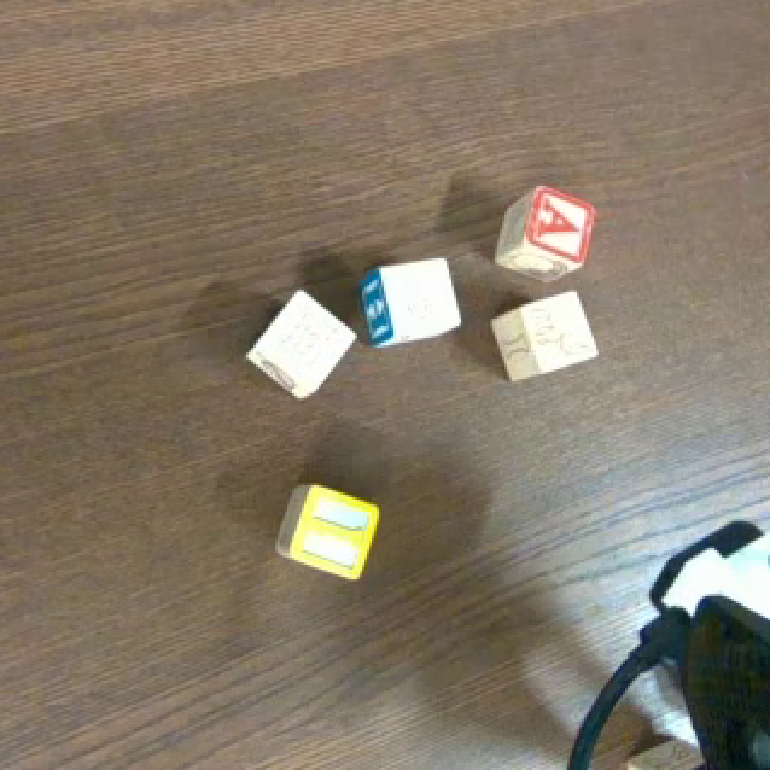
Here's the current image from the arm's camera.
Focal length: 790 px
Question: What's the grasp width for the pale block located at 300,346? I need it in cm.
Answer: 3.0 centimeters.

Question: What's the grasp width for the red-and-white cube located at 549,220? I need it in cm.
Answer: 3.8 centimeters.

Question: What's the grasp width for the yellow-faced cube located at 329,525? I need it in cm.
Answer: 3.4 centimeters.

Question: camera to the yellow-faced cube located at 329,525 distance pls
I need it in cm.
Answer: 30.7 centimeters.

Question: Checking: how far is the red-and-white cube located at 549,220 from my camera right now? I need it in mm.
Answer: 351 millimeters.

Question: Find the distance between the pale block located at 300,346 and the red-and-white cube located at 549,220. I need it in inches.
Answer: 5.1 inches.

